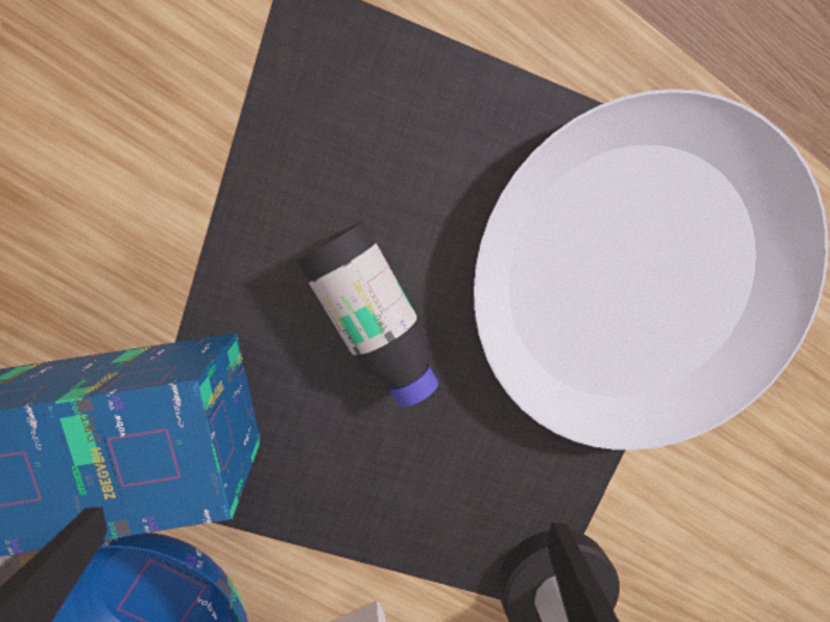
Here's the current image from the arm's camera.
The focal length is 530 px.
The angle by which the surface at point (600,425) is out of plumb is 48 deg.
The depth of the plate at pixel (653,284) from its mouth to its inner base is 25 mm.
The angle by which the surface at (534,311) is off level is 0 deg.
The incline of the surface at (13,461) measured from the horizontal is 0 deg.
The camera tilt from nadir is 14 deg.
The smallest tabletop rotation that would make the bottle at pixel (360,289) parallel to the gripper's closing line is 60 deg.
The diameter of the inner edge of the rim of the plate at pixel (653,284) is 226 mm.
